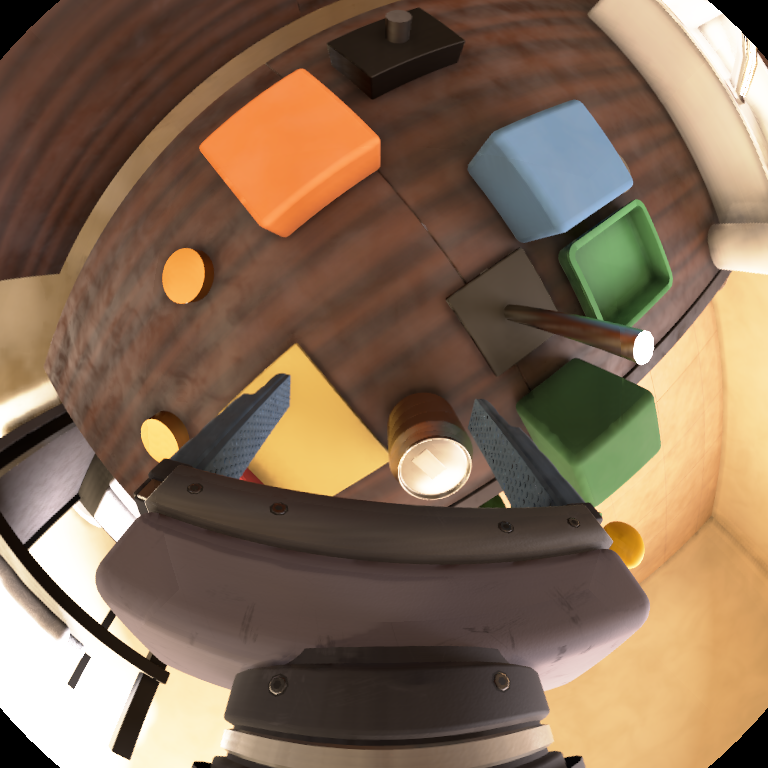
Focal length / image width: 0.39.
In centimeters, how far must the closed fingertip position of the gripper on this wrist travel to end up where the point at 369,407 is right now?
8.5

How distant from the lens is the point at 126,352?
269 mm

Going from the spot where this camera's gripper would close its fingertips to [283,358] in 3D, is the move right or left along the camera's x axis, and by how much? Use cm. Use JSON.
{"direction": "left", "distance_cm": 9.2}

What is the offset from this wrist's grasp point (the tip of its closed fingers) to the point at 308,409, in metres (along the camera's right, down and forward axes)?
(-0.071, 0.012, 0.077)

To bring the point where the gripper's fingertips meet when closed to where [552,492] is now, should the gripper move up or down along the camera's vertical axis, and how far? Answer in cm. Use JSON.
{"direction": "down", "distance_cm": 3.1}

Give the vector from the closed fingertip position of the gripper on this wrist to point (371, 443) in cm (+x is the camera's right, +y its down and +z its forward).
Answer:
(-1.1, 4.6, 8.8)

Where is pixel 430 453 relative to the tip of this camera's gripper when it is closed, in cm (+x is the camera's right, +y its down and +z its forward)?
(3.4, 3.6, -0.1)

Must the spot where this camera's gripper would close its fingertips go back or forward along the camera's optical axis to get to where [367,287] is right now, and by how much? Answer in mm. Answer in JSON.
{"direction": "forward", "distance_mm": 49}

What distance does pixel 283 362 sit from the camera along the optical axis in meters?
0.270

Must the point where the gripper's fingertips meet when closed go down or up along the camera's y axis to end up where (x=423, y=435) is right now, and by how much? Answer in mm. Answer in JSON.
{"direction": "down", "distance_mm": 23}

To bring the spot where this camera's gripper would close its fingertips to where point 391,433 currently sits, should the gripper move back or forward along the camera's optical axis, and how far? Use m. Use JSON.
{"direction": "forward", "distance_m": 0.033}

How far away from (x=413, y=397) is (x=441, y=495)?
89mm

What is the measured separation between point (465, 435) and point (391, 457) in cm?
5.7

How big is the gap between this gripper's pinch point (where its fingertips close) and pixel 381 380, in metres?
0.077

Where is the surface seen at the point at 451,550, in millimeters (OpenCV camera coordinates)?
(16, 38, 61)

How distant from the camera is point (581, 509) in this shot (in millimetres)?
77

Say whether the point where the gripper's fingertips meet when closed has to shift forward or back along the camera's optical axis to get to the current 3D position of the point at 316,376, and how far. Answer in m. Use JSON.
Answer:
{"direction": "forward", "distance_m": 0.067}

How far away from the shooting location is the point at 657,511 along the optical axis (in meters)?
1.523

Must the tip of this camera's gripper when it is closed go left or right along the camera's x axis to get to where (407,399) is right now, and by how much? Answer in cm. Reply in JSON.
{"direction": "right", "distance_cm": 2.2}

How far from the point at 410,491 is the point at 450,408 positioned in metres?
0.080
